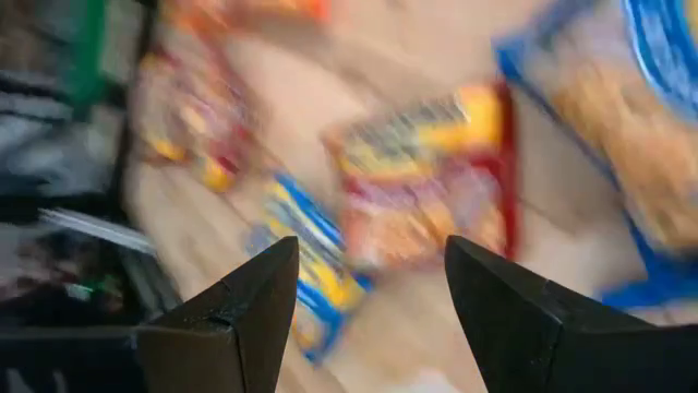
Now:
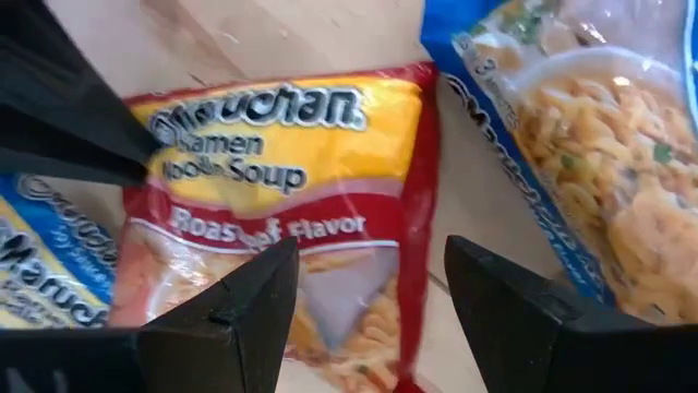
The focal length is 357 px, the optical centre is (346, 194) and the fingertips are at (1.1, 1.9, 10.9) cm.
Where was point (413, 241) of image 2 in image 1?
[505, 178]
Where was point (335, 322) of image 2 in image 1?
[464, 215]
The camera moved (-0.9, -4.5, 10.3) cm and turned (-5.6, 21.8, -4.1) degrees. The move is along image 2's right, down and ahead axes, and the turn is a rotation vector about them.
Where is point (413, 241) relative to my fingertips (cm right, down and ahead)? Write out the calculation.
Same point in image 1: (505, 178)
Lens distortion: small
With the camera's turn undone = (505, 178) rotated by (5.6, -21.8, 4.1) degrees = (362, 151)
Disparity in y = 151 - 241 = -90 px
Pixels from centre = 151 - 194 = -43 px
Depth = (focal length · move down - pixels from centre · move ahead) / disparity = (357 · (-4.5) - (-43) · 10.3) / (-90) = (-1606.5 - (-442.9)) / (-90) = -1163.6 / (-90) = 12.9 cm
Right of the camera = (x - centre x) · depth / focal length = (413 - 346) · 12.9 / 357 = 2.4 cm
Down from the camera = (y - centre y) · depth / focal length = (241 - 194) · 12.9 / 357 = 1.7 cm
From the fingertips = (right, down, depth) - fingertips = (2.4, 1.7, 12.9) - (1.1, 1.9, 10.9) = (1.3, -0.2, 2.0) cm
Would closing now pinch that exact spot? no
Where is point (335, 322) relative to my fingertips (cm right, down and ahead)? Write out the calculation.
Same point in image 1: (464, 215)
Lens distortion: small
With the camera's turn undone = (464, 215) rotated by (5.6, -21.8, 4.1) degrees = (324, 183)
Disparity in y = 183 - 322 = -139 px
Pixels from centre = 183 - 194 = -11 px
Depth = (focal length · move down - pixels from centre · move ahead) / disparity = (357 · (-4.5) - (-11) · 10.3) / (-139) = (-1606.5 - (-113.3)) / (-139) = -1493.2 / (-139) = 10.7 cm
Right of the camera = (x - centre x) · depth / focal length = (335 - 346) · 10.7 / 357 = -0.3 cm
Down from the camera = (y - centre y) · depth / focal length = (322 - 194) · 10.7 / 357 = 3.8 cm
From the fingertips = (right, down, depth) - fingertips = (-0.3, 3.8, 10.7) - (1.1, 1.9, 10.9) = (-1.4, 1.9, -0.2) cm
Would closing now pinch that exact spot? no
